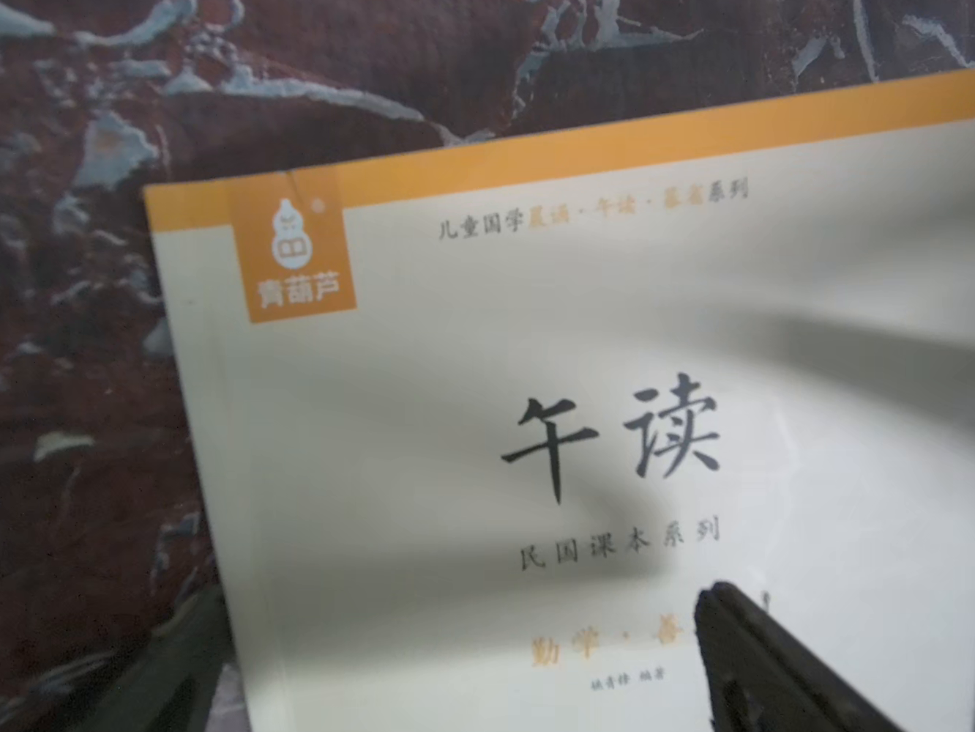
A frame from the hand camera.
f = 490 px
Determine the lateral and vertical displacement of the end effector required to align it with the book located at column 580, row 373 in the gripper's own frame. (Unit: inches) right by 1.0, up by 1.2
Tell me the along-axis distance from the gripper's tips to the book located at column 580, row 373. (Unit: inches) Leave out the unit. 1.1
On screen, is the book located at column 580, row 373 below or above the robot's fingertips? above
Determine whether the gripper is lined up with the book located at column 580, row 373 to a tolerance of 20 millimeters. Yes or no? no
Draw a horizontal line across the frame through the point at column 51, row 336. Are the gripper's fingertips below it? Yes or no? yes
